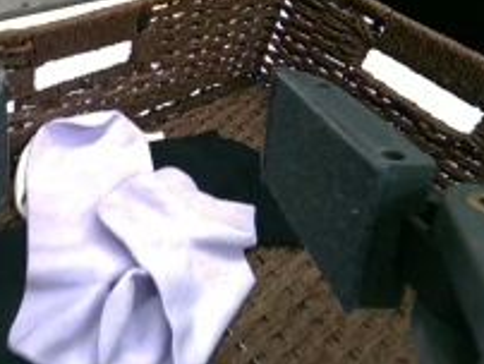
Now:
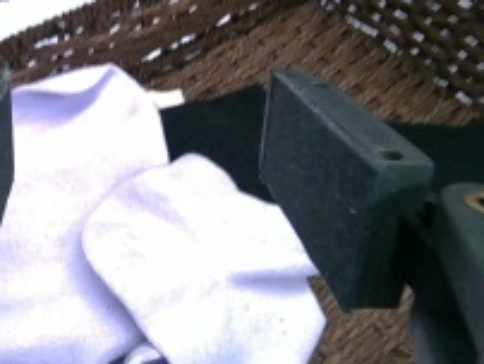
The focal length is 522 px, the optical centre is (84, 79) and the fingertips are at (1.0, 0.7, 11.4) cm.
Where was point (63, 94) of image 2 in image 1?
[84, 126]
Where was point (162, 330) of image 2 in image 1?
[147, 258]
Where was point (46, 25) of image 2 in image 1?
[76, 80]
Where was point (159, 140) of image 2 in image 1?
[147, 158]
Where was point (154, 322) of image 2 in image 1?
[143, 254]
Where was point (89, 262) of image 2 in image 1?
[103, 221]
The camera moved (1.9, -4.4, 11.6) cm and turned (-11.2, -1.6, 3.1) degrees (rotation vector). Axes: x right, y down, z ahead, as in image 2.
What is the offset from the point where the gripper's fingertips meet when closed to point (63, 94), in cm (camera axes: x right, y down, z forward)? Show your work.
In image 1: (84, 126)
Lens distortion: small
Corrected for the turn = (84, 126) rotated by (11.2, 1.6, -3.1) degrees = (98, 23)
Parallax in y = 23 - 94 = -71 px
Pixels from centre = 23 - 79 = -56 px
Depth = (focal length · move down - pixels from centre · move ahead) / parallax = (522 · (-4.4) - (-56) · 11.6) / (-71) = (-2296.8 - (-649.6)) / (-71) = -1647.2 / (-71) = 23.2 cm
Right of the camera = (x - centre x) · depth / focal length = (63 - 84) · 23.2 / 522 = -0.9 cm
Down from the camera = (y - centre y) · depth / focal length = (94 - 79) · 23.2 / 522 = 0.7 cm
Offset = (right, down, depth) - fingertips = (-0.9, 0.7, 23.2) - (1.0, 0.7, 11.4) = (-1.9, 0.0, 11.8) cm
Between the fingers? no
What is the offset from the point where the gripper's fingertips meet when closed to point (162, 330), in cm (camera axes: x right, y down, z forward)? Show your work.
In image 1: (147, 258)
Lens distortion: small
Corrected for the turn = (147, 258) rotated by (11.2, 1.6, -3.1) degrees = (165, 147)
Parallax in y = 147 - 330 = -183 px
Pixels from centre = 147 - 79 = 68 px
Depth = (focal length · move down - pixels from centre · move ahead) / parallax = (522 · (-4.4) - 68 · 11.6) / (-183) = (-2296.8 - 788.8) / (-183) = -3085.6 / (-183) = 16.9 cm
Right of the camera = (x - centre x) · depth / focal length = (162 - 84) · 16.9 / 522 = 2.5 cm
Down from the camera = (y - centre y) · depth / focal length = (330 - 79) · 16.9 / 522 = 8.1 cm
Offset = (right, down, depth) - fingertips = (2.5, 8.1, 16.9) - (1.0, 0.7, 11.4) = (1.5, 7.4, 5.5) cm
Between the fingers? no
